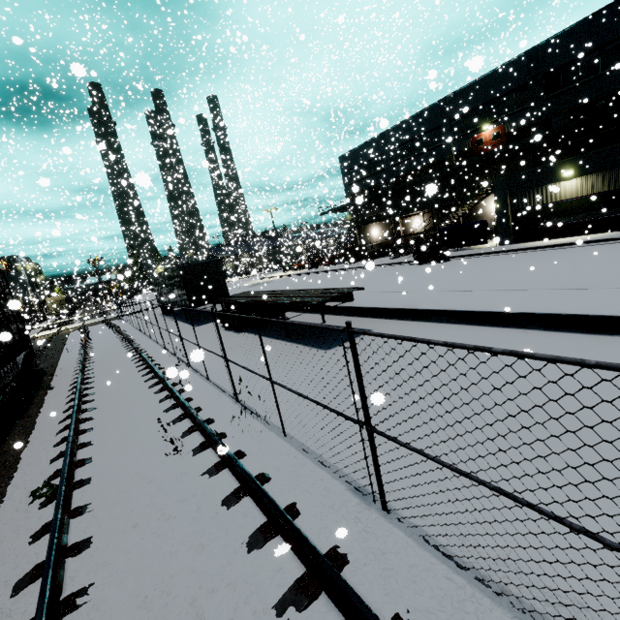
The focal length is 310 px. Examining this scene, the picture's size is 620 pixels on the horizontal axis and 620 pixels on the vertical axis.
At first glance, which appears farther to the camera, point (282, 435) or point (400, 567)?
point (282, 435)

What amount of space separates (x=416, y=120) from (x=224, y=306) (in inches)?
1261

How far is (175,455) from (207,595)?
2.64 metres

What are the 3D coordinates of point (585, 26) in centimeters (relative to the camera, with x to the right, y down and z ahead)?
(2045, -2102, 2300)

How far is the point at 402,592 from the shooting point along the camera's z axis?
248 cm

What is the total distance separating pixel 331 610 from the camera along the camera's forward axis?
8.13 feet

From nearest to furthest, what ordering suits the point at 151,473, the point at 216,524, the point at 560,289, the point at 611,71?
the point at 216,524, the point at 151,473, the point at 560,289, the point at 611,71

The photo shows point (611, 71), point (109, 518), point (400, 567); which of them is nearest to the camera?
point (400, 567)

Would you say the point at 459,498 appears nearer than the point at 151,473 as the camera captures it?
Yes

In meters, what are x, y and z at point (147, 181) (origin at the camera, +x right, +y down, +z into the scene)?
(-1.62, -1.28, 3.10)

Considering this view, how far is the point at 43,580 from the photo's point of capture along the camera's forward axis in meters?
3.06

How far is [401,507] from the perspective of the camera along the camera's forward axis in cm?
333

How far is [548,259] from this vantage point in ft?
52.8

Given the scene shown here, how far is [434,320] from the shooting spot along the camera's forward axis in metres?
10.8

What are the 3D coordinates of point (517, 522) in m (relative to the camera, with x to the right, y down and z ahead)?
(1.97, 2.02, 2.95)

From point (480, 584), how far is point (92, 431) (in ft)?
24.2

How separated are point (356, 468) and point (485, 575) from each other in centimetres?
174

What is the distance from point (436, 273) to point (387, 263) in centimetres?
1047

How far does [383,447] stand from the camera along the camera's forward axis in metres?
4.41

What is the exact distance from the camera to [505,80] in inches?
1089

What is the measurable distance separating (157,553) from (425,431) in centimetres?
373

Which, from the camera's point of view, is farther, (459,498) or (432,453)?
(432,453)

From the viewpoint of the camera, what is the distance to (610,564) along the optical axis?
8.11ft
